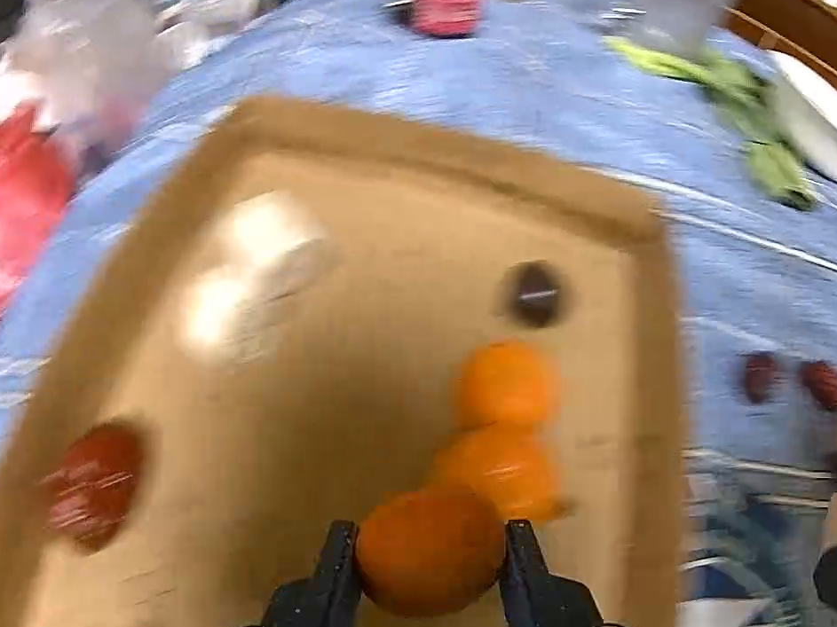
does moving the open cardboard box at (646, 292) to the orange at (428, 553) mean bringing it closer to the camera or farther from the camera?
A: closer
B: farther
Answer: A
If the robot picked up the orange at (428, 553), would it need to carry it left or right to reach the open cardboard box at (646, 292)?
A: right
B: left
Answer: A
Which is it in the photo: is the open cardboard box at (646, 292) to the left or to the right of the dark red fruit at (94, 479)?
A: left
B: right
Answer: B
Which horizontal direction in the frame leads the dark red fruit at (94, 479) to the dark round fruit at (536, 293)?
A: right
B: left
Answer: A
In the frame, which way do you look from the dark red fruit at (94, 479) to find the dark round fruit at (536, 293): down or up?
A: down
B: up
Answer: B
